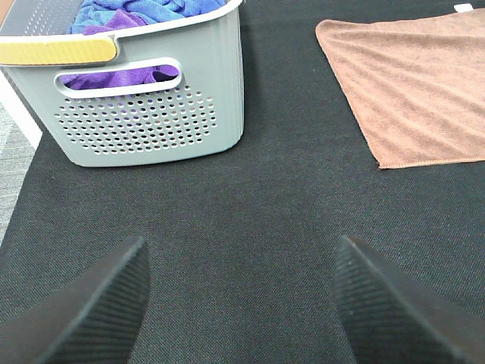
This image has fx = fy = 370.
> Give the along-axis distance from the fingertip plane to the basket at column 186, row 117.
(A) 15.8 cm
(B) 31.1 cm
B
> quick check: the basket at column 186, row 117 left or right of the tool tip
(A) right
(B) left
B
